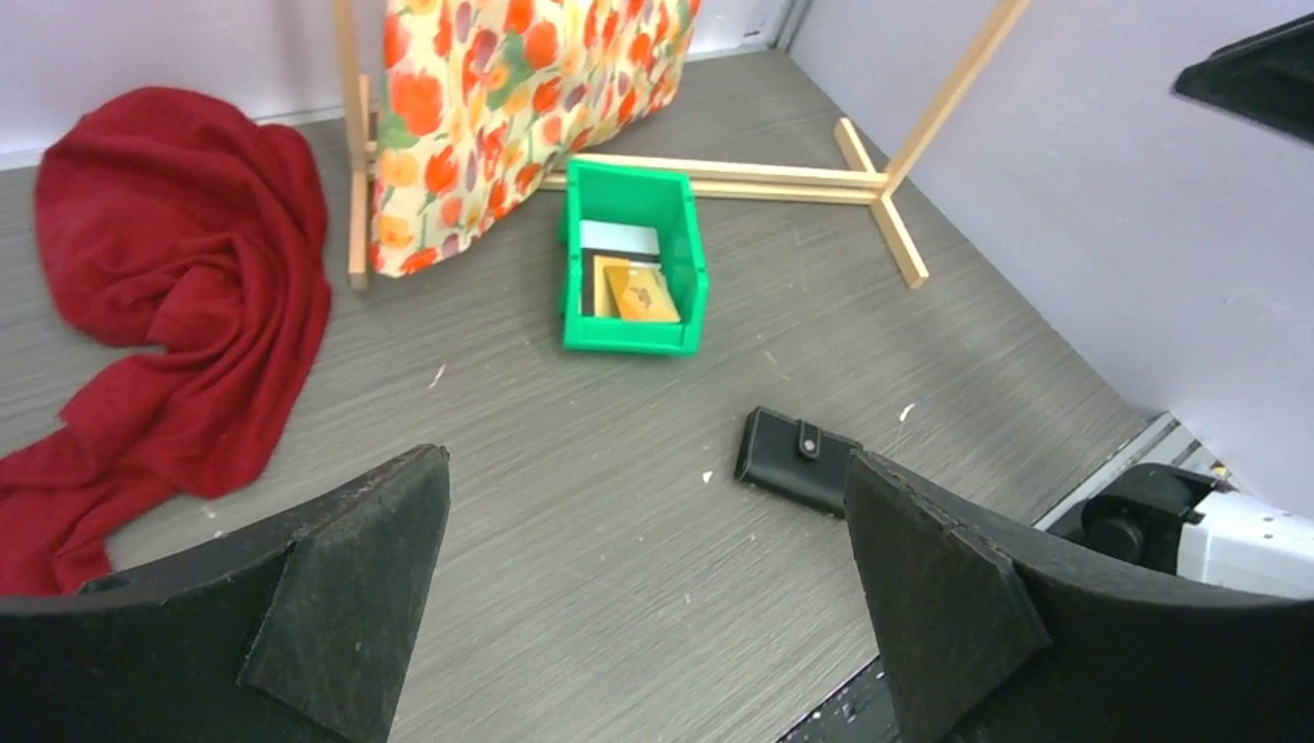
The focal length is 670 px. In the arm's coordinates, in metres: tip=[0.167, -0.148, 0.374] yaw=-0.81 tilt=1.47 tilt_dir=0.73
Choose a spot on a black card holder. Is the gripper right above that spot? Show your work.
Black card holder: pixel (795, 455)
Spot straight below the gripper: (513, 702)
Error right in the picture ≈ 0.215 m
Error up in the picture ≈ 0.197 m
Picture right, in the arm's axes = (cos(yaw), sin(yaw)) = (cos(-0.81), sin(-0.81)) = (0.689, -0.724)
Picture up, in the arm's axes = (-sin(yaw), cos(yaw)) = (0.724, 0.689)
Move = error right × picture right + error up × picture up = 0.215 × (0.689, -0.724) + 0.197 × (0.724, 0.689) = (0.291, -0.020) m
Goal = tip + move = (0.167, -0.148) + (0.291, -0.020) = (0.458, -0.168) m
Distance to move = √(0.291² + (-0.020)²) = 0.292 m
Lined up (within 0.02 m)? 0.292 ≥ 0.02, so no
